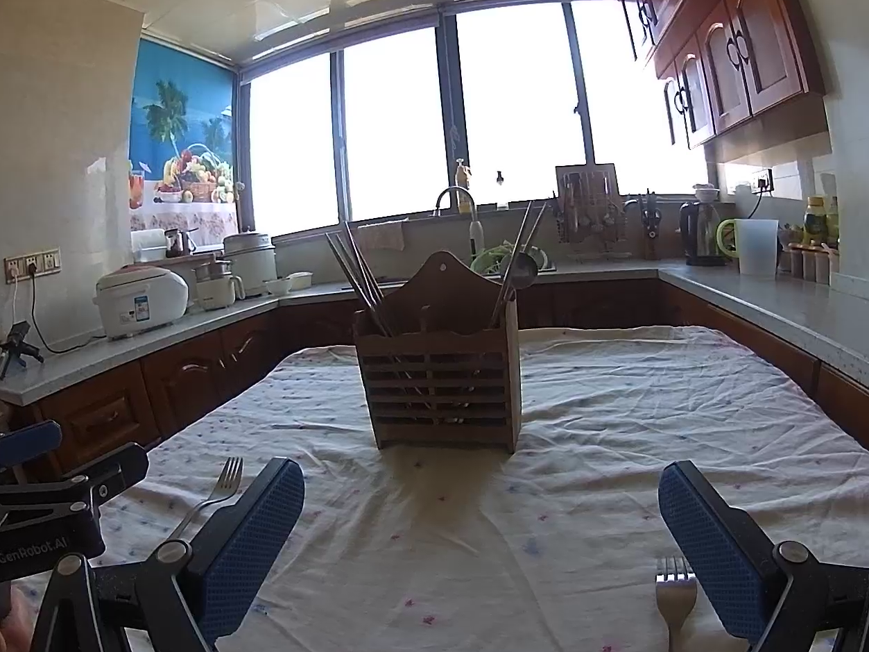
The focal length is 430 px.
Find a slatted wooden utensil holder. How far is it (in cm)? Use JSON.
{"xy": [440, 382], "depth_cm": 38.3}
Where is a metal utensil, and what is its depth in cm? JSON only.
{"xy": [675, 582], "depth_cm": 18.7}
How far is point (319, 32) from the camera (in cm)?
191.6
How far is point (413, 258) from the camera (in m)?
1.984
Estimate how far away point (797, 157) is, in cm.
106.2
